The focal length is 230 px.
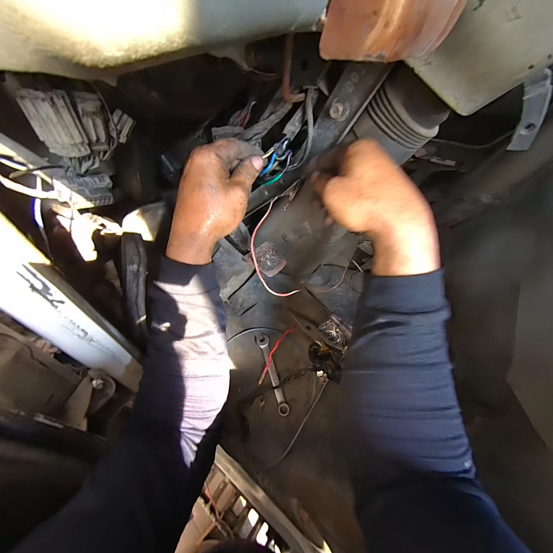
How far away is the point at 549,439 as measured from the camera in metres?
0.226

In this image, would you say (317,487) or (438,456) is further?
(317,487)

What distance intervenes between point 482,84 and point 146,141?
12.34 inches

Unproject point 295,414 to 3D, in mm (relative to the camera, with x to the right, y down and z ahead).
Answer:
(28, 203, 344)

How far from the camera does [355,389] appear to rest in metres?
0.227

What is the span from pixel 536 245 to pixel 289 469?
0.457 m

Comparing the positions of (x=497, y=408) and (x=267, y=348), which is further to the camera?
(x=267, y=348)

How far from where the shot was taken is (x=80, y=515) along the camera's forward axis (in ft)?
0.578

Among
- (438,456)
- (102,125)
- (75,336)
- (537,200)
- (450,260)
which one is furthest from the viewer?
(450,260)

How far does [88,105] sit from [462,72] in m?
0.292

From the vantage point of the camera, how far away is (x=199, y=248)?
240mm

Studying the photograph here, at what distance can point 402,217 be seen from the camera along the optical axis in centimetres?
19.0

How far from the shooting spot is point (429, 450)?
0.191 metres

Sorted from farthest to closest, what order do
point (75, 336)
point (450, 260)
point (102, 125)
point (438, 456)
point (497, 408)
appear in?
point (450, 260), point (497, 408), point (75, 336), point (102, 125), point (438, 456)

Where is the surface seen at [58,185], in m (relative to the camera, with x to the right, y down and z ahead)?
(-0.192, -0.080, 0.206)

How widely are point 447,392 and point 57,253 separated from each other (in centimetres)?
48.4

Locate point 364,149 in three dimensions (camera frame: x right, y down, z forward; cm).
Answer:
(8.0, -11.6, 21.3)

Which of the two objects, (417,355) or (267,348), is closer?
(417,355)

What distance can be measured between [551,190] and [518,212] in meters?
0.042

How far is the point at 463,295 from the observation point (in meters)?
0.407

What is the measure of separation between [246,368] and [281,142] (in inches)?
13.13

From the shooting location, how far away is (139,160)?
11.63 inches

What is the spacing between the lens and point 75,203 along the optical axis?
21.7 centimetres
